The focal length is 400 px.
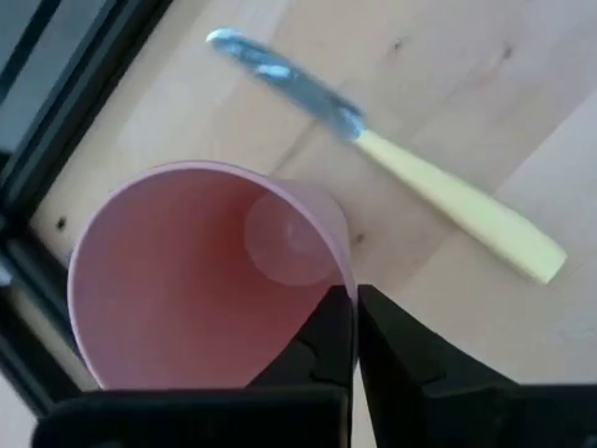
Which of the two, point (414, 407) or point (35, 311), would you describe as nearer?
point (414, 407)

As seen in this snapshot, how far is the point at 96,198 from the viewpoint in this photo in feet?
0.851

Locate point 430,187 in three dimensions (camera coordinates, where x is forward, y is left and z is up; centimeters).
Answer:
(18.7, -6.2, 1.7)

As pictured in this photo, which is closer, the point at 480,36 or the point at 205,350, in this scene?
the point at 205,350

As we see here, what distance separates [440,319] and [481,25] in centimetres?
14.2

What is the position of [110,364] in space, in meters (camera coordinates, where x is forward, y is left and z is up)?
(0.108, 0.050, -0.037)

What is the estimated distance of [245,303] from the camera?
0.529 feet

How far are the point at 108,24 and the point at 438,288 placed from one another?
0.232m

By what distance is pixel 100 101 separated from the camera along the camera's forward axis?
251 mm

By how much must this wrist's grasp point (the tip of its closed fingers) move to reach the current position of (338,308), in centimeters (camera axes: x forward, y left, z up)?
(-2.0, 0.4, 0.1)

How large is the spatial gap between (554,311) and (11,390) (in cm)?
33.6

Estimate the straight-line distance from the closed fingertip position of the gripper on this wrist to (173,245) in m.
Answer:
0.063

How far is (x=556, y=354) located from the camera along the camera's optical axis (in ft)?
0.597

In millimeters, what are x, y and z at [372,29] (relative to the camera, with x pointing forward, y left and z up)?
(202, -37, 98)

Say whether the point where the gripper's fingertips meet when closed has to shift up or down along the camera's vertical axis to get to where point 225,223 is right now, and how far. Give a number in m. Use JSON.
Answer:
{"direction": "up", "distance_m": 0.020}

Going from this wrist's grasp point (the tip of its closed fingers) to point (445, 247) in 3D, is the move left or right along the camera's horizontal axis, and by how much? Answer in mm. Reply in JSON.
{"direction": "right", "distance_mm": 59}

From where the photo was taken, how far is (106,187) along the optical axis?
0.256 m

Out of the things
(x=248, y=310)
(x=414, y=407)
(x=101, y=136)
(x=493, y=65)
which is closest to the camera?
(x=414, y=407)

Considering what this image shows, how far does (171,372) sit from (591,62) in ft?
0.691

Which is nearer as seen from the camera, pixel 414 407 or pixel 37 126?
pixel 414 407

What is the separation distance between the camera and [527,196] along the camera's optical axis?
0.602ft

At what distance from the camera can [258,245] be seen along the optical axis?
17.6cm

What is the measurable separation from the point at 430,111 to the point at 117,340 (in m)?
0.167

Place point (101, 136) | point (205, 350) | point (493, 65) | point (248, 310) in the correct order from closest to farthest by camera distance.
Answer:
point (205, 350)
point (248, 310)
point (493, 65)
point (101, 136)

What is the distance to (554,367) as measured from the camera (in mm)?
182

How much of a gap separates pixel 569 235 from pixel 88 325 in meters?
0.194

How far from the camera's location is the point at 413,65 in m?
0.197
